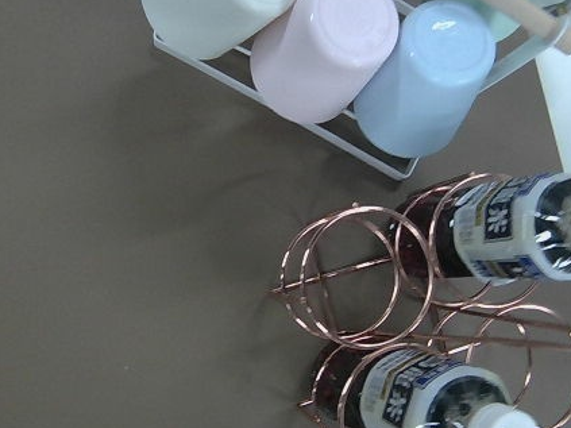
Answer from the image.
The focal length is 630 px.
Depth estimate for the point at (519,154), please. -> 545 millimetres, roughly.
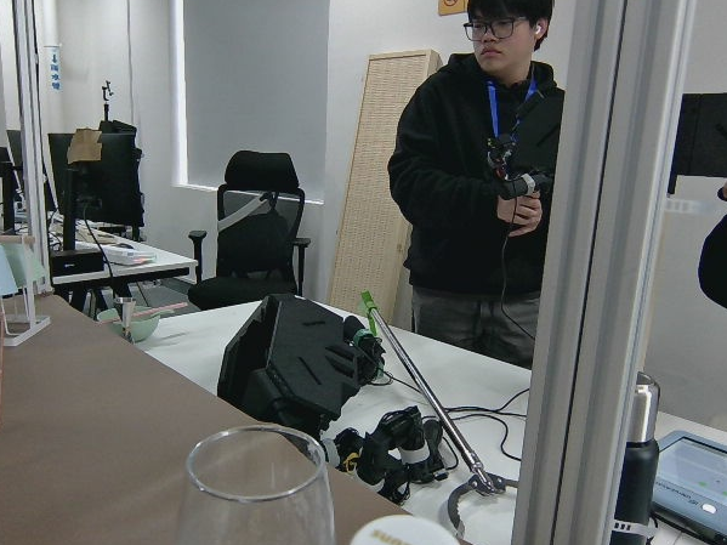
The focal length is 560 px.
Depth estimate for the point at (562,171), please. -> 370 millimetres, roughly.
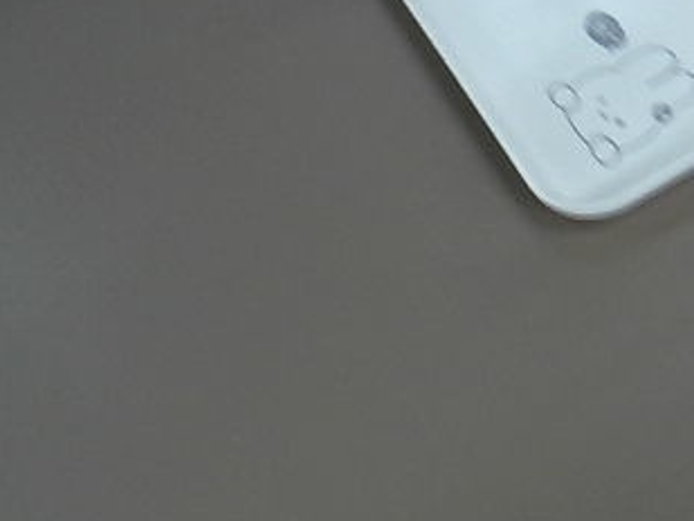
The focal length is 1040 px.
Depth estimate for the point at (189,369), please. -> 513 millimetres, roughly.
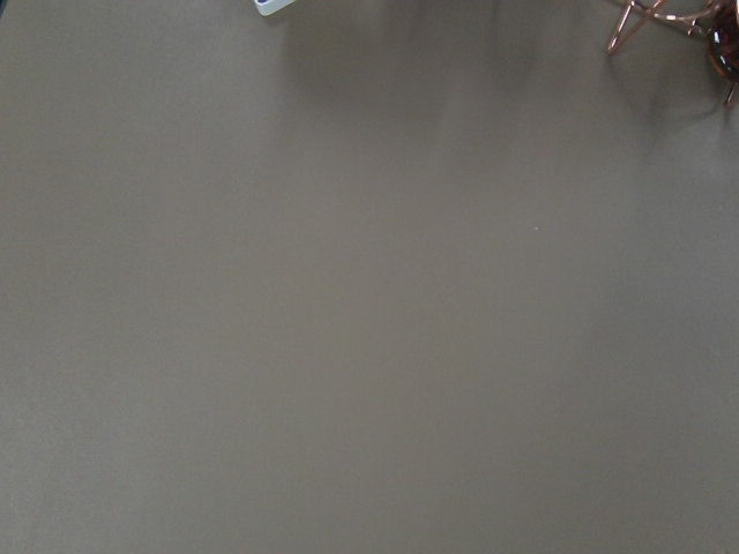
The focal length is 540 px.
Depth estimate for the point at (707,275), please. -> 377 millimetres, roughly.
